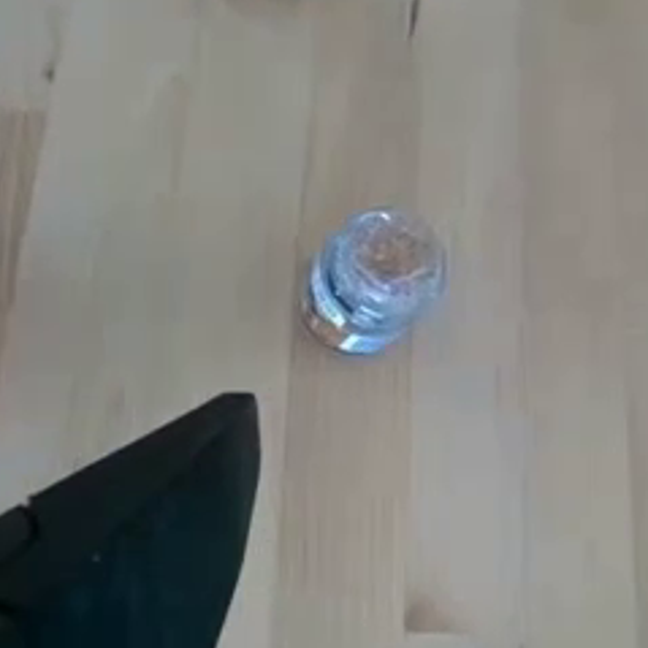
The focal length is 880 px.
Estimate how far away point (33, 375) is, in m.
0.287
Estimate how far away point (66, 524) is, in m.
0.071
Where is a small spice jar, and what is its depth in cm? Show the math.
Location: (375, 280)
Edge pixels: (330, 239), (412, 321)
Span in pixels = sqrt((412 - 330)**2 + (321 - 239)**2) = 116 px
Actual span ~ 3.8 cm
Distance from the camera = focal length * actual span / span in pixels = 880 * 3.8 / 116 = 28.8 cm
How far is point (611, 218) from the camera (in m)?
0.393
